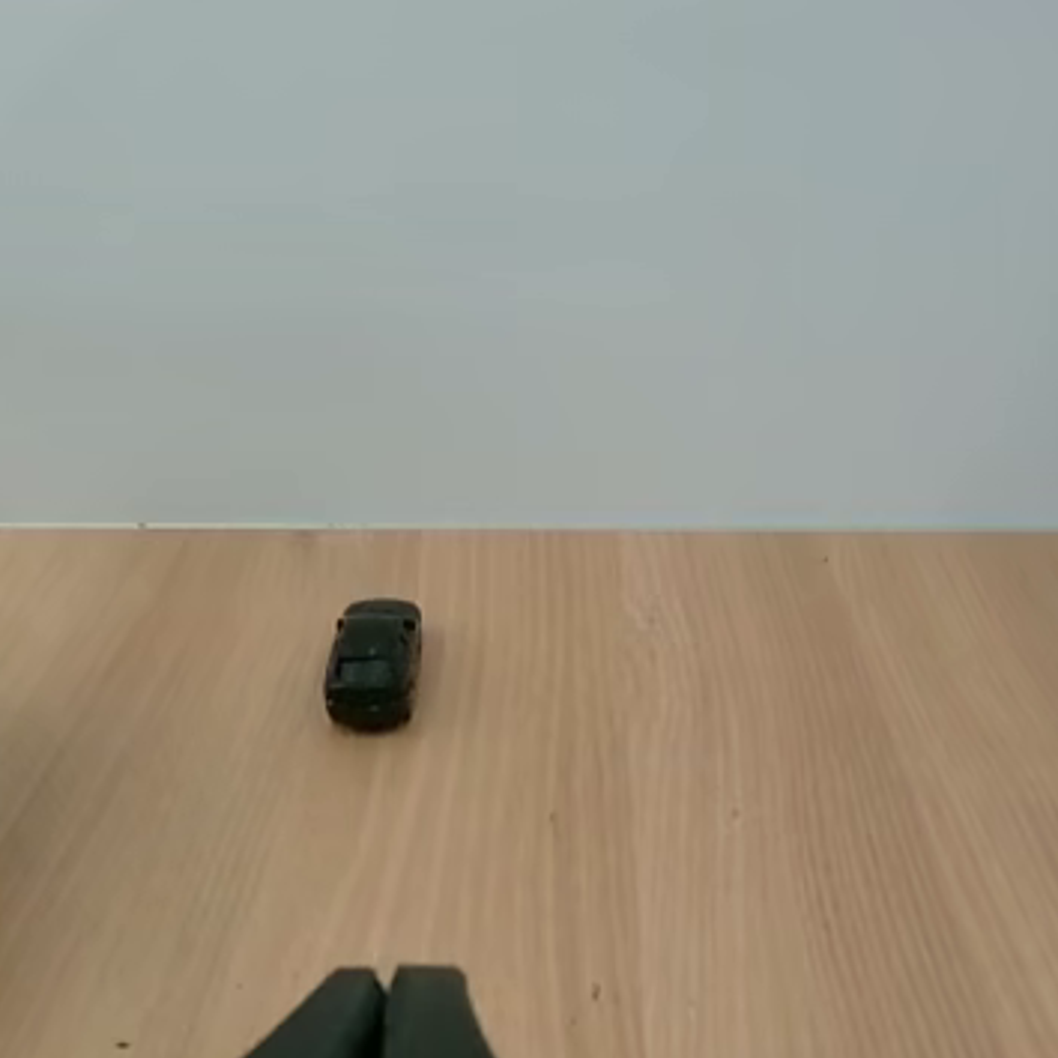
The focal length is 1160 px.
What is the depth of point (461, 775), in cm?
35.2
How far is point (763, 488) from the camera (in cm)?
47.6
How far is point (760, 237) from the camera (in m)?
0.417
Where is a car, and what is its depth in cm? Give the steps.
Position in the image: (375, 661)
Edges: (330, 663), (419, 663)
Size in pixels = 419 - 330 = 89 px
Physical size ~ 2.9 cm
Distance = focal length * physical size / size in pixels = 1160 * 2.9 / 89 = 37.8 cm
